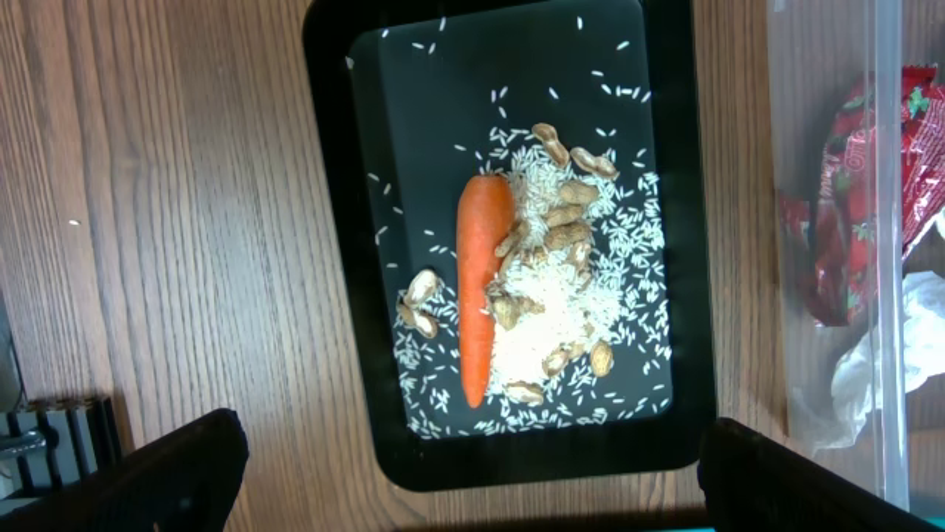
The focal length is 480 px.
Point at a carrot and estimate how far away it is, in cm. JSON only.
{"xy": [488, 201], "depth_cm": 25.5}
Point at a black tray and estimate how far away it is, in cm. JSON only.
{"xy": [651, 444], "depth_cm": 29.5}
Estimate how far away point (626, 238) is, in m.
0.28
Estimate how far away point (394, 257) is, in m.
0.29
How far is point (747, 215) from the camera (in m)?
0.28
